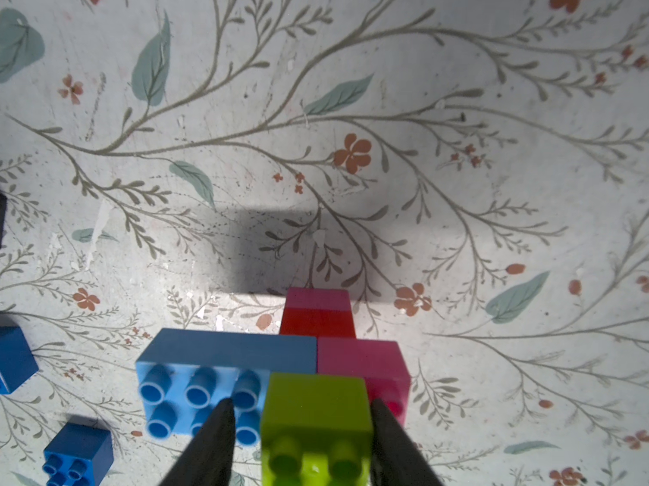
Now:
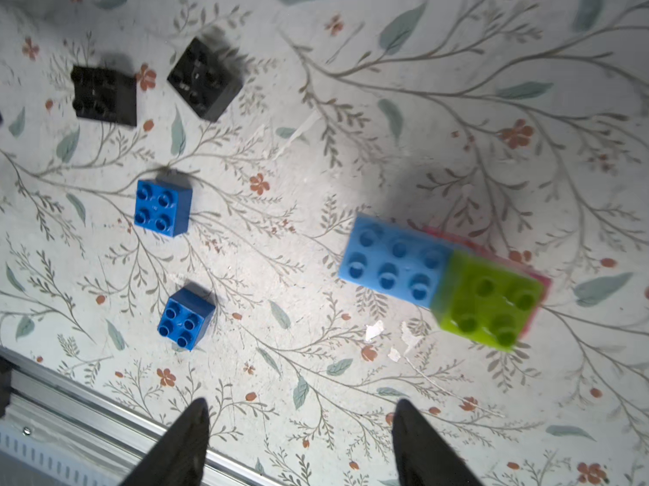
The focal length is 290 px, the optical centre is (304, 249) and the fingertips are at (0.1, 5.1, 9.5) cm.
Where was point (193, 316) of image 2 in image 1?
[77, 461]
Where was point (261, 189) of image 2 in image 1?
[92, 304]
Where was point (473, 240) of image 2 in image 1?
[349, 289]
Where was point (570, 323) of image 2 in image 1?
[493, 344]
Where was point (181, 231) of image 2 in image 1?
[31, 372]
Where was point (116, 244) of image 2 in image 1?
out of view
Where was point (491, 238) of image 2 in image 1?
[370, 280]
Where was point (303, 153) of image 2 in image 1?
[116, 251]
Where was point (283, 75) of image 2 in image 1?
[45, 170]
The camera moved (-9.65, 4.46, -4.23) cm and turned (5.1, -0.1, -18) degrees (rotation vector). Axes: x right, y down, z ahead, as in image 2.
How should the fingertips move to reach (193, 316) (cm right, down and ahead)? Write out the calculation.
In image 1: (77, 461)
Lens distortion: small
With the camera's turn undone = (77, 461) rotated by (-5.1, 0.1, 18) degrees = (2, 414)
Shift in x = 2 - 193 = -191 px
Pixels from centre = 2 - 304 = -302 px
Depth = (focal length × move right - pixels from centre × move ahead) / shift = (290 × (-9.65) - (-302) × (-4.23)) / (-191) = (-2798.5 - 1277.46) / (-191) = -4075.96 / (-191) = 21.3 cm
Right of the camera ≈ -8.1 cm
Down from the camera ≈ 4.6 cm
Offset = (right, down, depth) - fingertips = (-8.1, 4.6, 21.3) - (0.1, 5.1, 9.5) = (-8.2, -0.5, 11.8) cm
Between the fingers? no
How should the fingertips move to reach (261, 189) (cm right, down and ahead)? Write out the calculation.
In image 1: (92, 304)
Lens distortion: small
With the camera's turn undone = (92, 304) rotated by (-5.1, 0.1, 18) degrees = (80, 261)
Shift in x = 80 - 261 = -181 px
Pixels from centre = 80 - 304 = -224 px
Depth = (focal length × move right - pixels from centre × move ahead) / shift = (290 × (-9.65) - (-224) × (-4.23)) / (-181) = (-2798.5 - 947.52) / (-181) = -3746.02 / (-181) = 20.7 cm
Right of the camera ≈ -3.0 cm
Down from the camera ≈ -4.0 cm
Offset = (right, down, depth) - fingertips = (-3.0, -4.0, 20.7) - (0.1, 5.1, 9.5) = (-3.1, -9.1, 11.2) cm
Between the fingers? no
